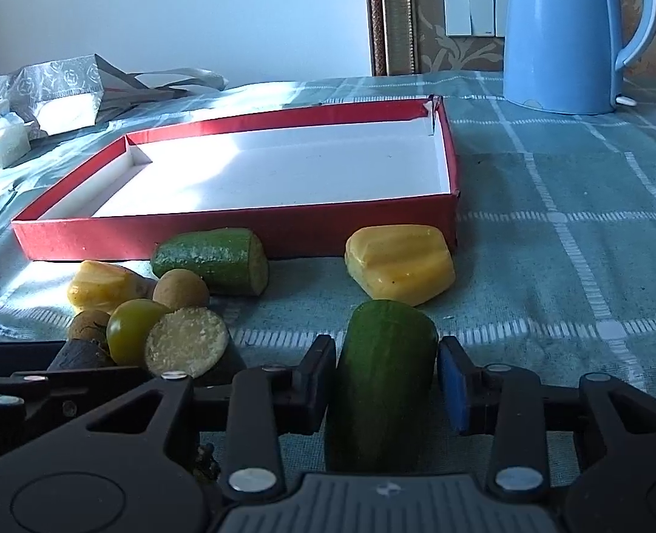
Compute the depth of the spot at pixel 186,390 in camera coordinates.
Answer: Around 3.6 inches.
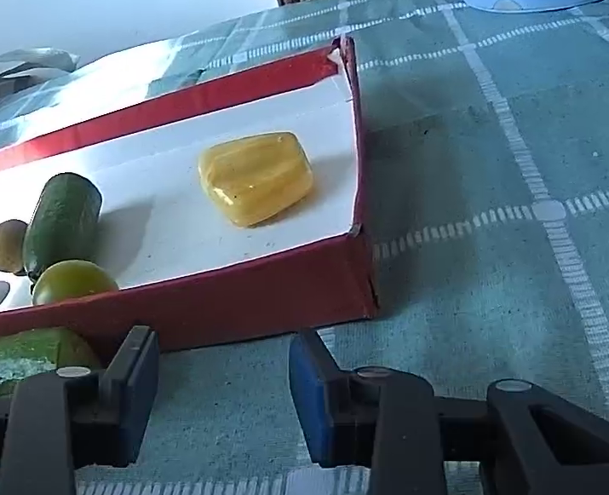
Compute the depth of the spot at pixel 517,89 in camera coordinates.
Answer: Around 12.8 inches.
